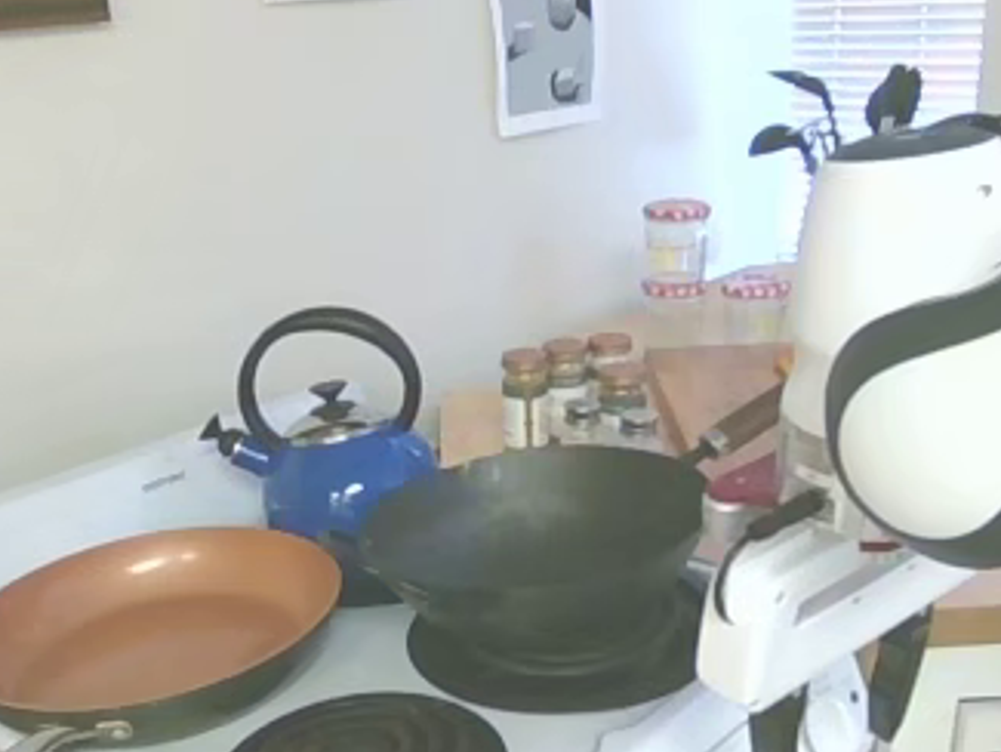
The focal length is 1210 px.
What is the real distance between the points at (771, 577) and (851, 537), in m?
0.054
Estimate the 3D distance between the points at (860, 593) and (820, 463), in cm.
7.9
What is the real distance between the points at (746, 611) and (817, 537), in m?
0.051
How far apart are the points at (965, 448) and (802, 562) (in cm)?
15.6
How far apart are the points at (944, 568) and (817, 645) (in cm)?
10.2
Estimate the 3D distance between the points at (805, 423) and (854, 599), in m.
0.098
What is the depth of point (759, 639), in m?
0.556
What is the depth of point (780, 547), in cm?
56.3
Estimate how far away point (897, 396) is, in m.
0.421
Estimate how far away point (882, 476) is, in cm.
43.2
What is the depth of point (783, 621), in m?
0.562
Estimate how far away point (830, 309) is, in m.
0.527
